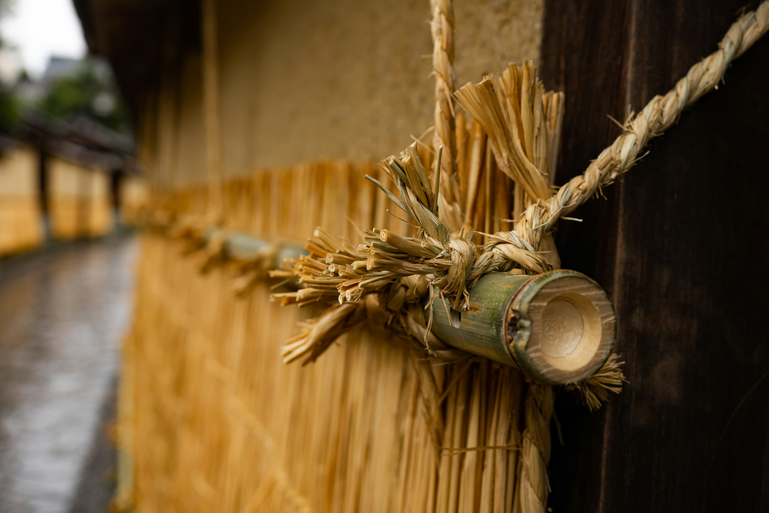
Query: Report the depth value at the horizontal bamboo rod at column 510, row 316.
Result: The distance from the camera to the horizontal bamboo rod at column 510, row 316 is 306 mm.
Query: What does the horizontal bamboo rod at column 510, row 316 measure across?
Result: For the horizontal bamboo rod at column 510, row 316, the width is 40 mm.
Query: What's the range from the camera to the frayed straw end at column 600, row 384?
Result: The camera is separated from the frayed straw end at column 600, row 384 by 356 mm.
